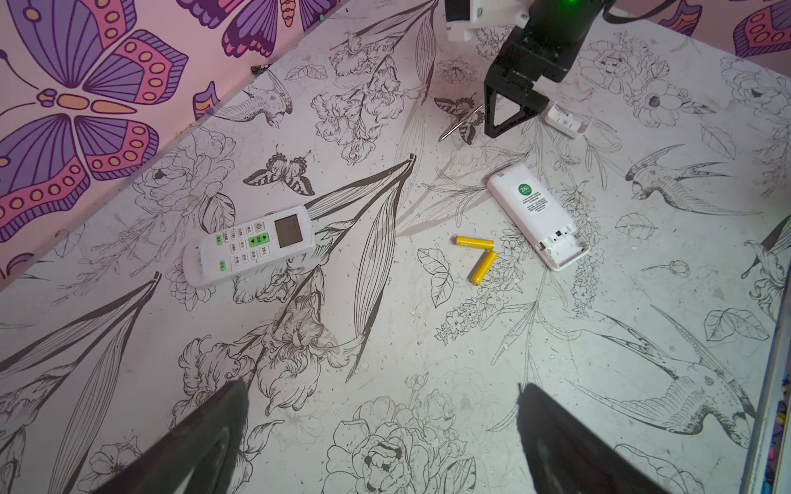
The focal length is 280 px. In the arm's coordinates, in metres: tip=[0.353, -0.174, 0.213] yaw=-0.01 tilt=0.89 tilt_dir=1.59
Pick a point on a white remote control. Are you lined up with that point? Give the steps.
White remote control: pixel (537, 214)
Where the gripper would land if lowered vertically: (384, 384)
Error right in the picture ~ 0.181 m
Error up in the picture ~ 0.167 m
Picture right, in the arm's axes = (cos(yaw), sin(yaw)) = (cos(-0.01), sin(-0.01)) = (1.000, -0.010)
Picture up, in the arm's axes = (-sin(yaw), cos(yaw)) = (0.010, 1.000)
Move = error right * picture right + error up * picture up = 0.181 * (1.000, -0.010) + 0.167 * (0.010, 1.000) = (0.183, 0.165) m
New position = tip + move = (0.353, -0.174) + (0.183, 0.165) = (0.536, -0.009) m
Distance to move = sqrt(0.183**2 + 0.165**2) = 0.246 m
Lined up (within 0.02 m)? 0.246 >= 0.02, so no
